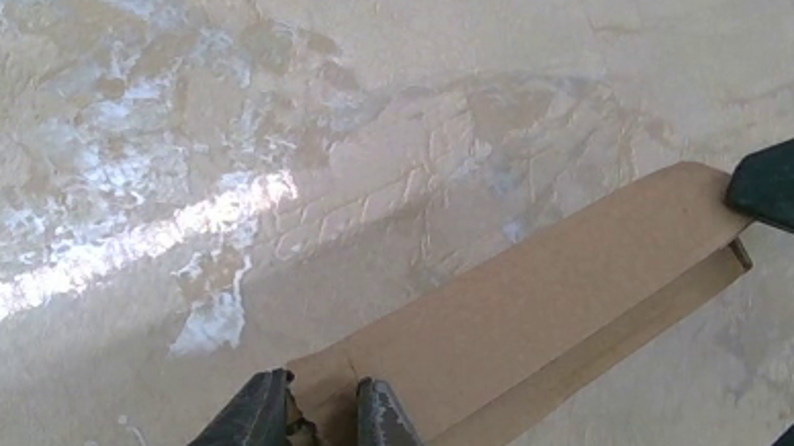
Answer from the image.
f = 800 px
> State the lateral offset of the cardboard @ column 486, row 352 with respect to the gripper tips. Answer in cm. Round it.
3 centimeters right
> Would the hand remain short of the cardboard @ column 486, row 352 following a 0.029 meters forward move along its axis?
no
